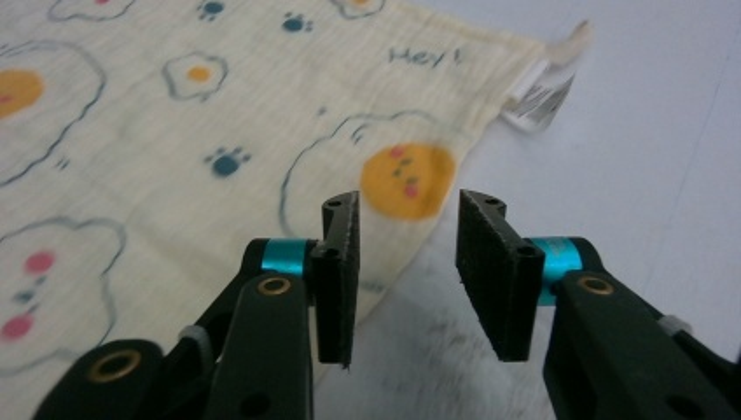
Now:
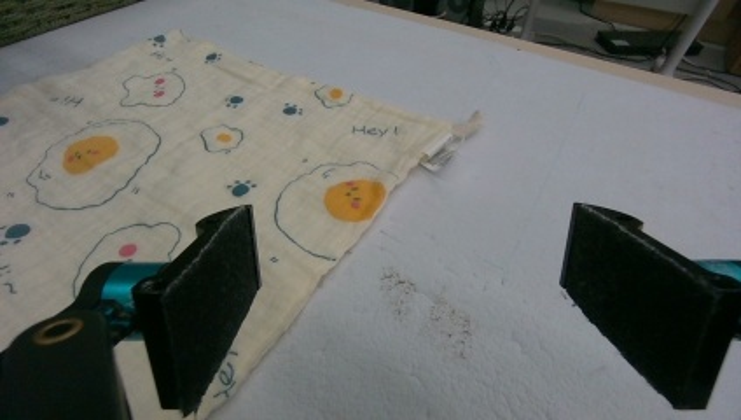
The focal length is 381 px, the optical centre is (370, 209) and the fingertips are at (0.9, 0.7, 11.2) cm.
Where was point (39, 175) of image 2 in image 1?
out of view
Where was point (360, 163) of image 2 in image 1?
[408, 114]
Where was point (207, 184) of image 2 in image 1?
[173, 156]
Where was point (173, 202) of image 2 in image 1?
[119, 185]
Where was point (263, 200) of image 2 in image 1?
[262, 183]
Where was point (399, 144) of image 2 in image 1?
[465, 80]
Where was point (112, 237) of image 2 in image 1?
[16, 238]
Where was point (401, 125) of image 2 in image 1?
[465, 46]
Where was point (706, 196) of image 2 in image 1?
out of view
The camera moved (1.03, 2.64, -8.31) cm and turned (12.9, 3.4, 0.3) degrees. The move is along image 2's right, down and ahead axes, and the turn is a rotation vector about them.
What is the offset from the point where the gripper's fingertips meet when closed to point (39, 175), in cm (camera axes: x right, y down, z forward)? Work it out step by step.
In image 1: out of view, so can't triangulate
Estimated depth ≈ 23.0 cm
Right of the camera ≈ -20.2 cm
Down from the camera ≈ -2.0 cm
Offset = (right, down, depth) - fingertips = (-20.2, -2.0, 23.0) - (0.9, 0.7, 11.2) = (-21.1, -2.7, 11.8) cm
Would closing now pinch that exact spot? no
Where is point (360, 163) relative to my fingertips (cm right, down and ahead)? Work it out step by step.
In image 1: (408, 114)
Lens distortion: small
Corrected for the turn = (408, 114) rotated by (-12.9, -3.4, -0.3) degrees = (384, 202)
Shift in y = 202 - 163 = 39 px
Pixels from centre = 202 - 209 = -7 px
Depth = (focal length * move down - pixels from centre * move ahead) / shift = (381 * 2.64 - (-7) * (-8.31)) / 39 = (1005.84 - 58.17) / 39 = 947.67 / 39 = 24.3 cm
Right of the camera = (x - centre x) * depth / focal length = (360 - 370) * 24.3 / 381 = -0.6 cm
Down from the camera = (y - centre y) * depth / focal length = (163 - 209) * 24.3 / 381 = -2.9 cm
Offset = (right, down, depth) - fingertips = (-0.6, -2.9, 24.3) - (0.9, 0.7, 11.2) = (-1.5, -3.6, 13.1) cm
Would closing now pinch that exact spot? no
